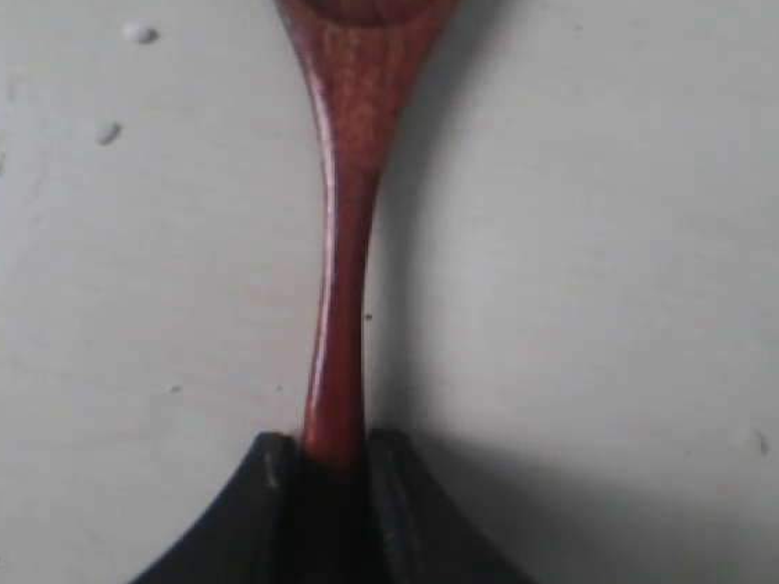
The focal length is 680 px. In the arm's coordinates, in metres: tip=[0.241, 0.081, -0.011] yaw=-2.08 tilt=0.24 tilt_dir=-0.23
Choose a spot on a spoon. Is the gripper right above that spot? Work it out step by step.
Spoon: pixel (361, 45)
Where the gripper would land: (333, 481)
Offset right in the picture: about 0.002 m
Offset up in the picture: about 0.074 m
Picture right, in the arm's axes = (cos(yaw), sin(yaw)) = (cos(-2.08), sin(-2.08)) = (-0.487, -0.873)
Picture up, in the arm's axes = (-sin(yaw), cos(yaw)) = (0.873, -0.487)
Move = offset right * picture right + offset up * picture up = 0.002 * (-0.487, -0.873) + 0.074 * (0.873, -0.487) = (0.064, -0.038) m
New position = tip + move = (0.241, 0.081) + (0.064, -0.038) = (0.305, 0.043) m
Distance to move = sqrt(0.064^2 + (-0.038)^2) = 0.074 m
Lined up (within 0.02 m)? 0.074 >= 0.02, so no
